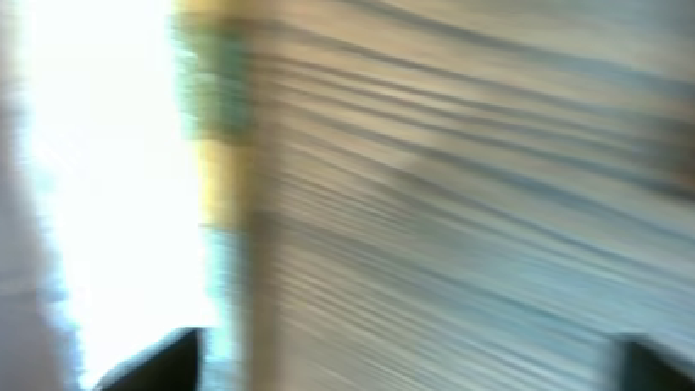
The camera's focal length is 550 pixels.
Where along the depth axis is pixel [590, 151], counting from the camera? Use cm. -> 11.6 centimeters.
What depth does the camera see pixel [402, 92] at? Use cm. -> 13.7 centimeters or so.
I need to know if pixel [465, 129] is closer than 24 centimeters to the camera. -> yes
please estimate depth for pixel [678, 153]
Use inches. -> Looks like 4.2 inches.
